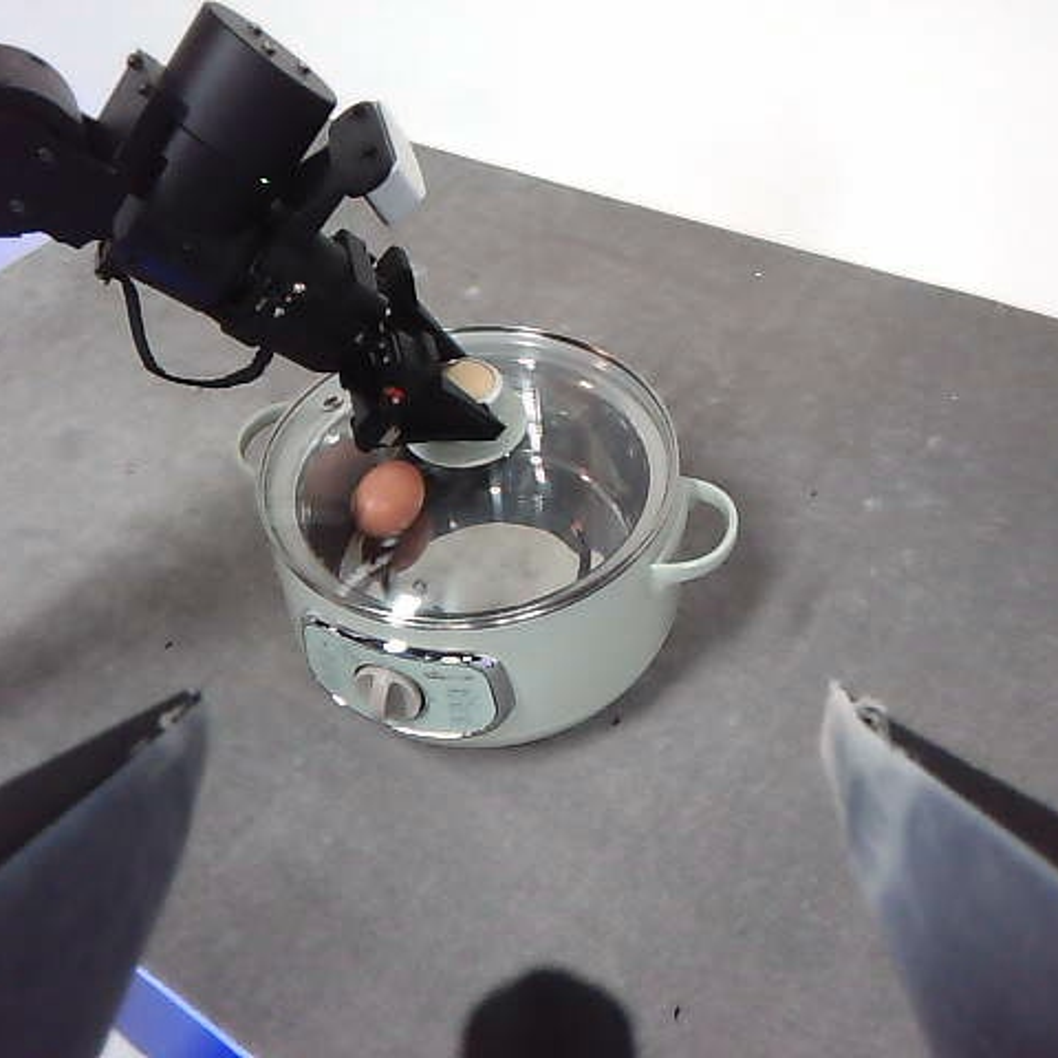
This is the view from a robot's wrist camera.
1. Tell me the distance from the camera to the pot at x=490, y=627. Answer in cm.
48.8 cm
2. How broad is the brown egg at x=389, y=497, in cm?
4.4 cm
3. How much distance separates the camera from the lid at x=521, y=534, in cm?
65.9 cm
